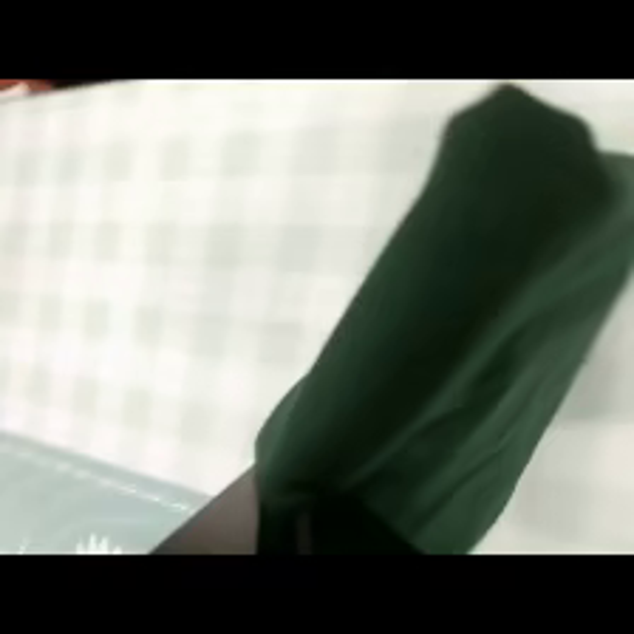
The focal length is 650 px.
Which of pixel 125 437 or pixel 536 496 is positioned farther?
pixel 125 437

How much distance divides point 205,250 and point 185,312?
0.197 feet

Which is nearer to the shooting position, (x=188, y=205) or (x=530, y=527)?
(x=530, y=527)

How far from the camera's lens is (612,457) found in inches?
15.69

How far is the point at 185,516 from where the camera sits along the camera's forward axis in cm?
59.2

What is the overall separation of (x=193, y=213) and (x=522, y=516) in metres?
0.372

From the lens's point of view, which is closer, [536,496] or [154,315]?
[536,496]

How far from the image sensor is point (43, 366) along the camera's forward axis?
0.714 metres

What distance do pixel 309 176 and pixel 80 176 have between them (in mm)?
293

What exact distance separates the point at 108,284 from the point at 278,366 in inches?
8.89

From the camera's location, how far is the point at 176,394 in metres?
0.601

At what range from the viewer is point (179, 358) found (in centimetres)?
60.0

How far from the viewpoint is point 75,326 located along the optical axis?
2.254 ft

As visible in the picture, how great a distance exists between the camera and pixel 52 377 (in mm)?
706

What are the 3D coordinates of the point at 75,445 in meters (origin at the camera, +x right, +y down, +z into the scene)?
(-0.211, 0.099, 0.683)

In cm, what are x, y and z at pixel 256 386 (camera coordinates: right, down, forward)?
(-1.6, 2.9, 54.9)

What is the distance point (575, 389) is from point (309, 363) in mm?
195

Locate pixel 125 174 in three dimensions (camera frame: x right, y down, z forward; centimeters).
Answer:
(-14.9, -17.8, 64.9)

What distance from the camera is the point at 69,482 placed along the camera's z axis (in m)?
0.688

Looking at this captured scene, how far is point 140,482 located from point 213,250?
23.5 centimetres

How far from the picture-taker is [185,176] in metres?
0.599
